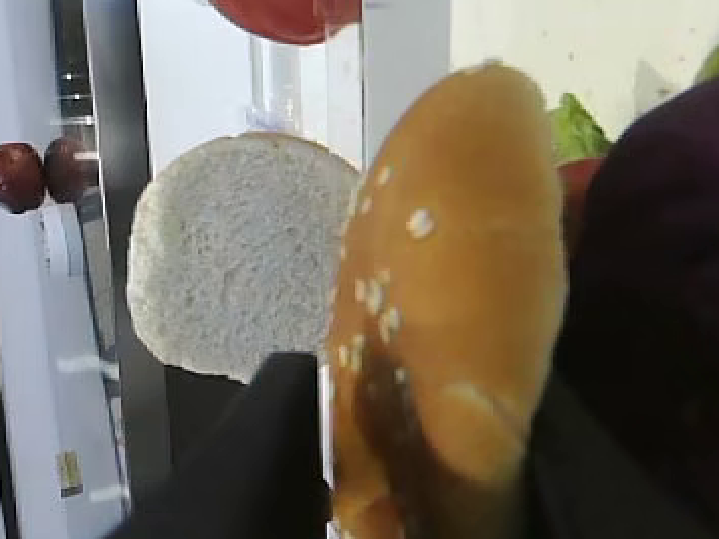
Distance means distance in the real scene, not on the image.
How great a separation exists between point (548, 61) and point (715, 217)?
0.114m

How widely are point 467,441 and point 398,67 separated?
0.198 meters

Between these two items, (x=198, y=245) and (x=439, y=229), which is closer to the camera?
(x=439, y=229)

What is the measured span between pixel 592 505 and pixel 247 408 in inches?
1.44

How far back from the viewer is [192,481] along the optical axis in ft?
0.297

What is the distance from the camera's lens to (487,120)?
0.100m

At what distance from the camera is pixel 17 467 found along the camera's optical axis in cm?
170.1

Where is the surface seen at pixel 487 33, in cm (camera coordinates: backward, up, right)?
(-25.5, 6.2, 3.4)

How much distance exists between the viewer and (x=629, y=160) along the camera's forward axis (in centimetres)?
14.2

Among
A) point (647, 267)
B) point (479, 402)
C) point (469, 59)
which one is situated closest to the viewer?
point (479, 402)

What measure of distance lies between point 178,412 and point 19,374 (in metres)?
0.829

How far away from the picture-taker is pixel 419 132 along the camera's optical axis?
0.103m

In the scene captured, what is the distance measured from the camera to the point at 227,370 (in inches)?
13.11

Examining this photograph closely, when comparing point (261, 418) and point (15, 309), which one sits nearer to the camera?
point (261, 418)

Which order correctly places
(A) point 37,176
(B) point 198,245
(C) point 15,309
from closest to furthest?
1. (B) point 198,245
2. (A) point 37,176
3. (C) point 15,309

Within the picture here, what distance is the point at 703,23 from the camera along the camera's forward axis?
18.1 centimetres

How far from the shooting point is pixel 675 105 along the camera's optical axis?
0.448 feet

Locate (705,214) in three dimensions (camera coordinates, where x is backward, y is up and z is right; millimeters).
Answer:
(-127, 7, 45)

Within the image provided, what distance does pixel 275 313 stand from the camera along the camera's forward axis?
0.331 metres

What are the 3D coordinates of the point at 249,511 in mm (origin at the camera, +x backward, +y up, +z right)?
(-86, -20, -9)

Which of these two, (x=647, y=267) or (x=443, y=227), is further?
(x=647, y=267)

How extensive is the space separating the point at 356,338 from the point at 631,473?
0.100ft

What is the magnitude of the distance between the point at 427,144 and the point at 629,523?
4.1 centimetres
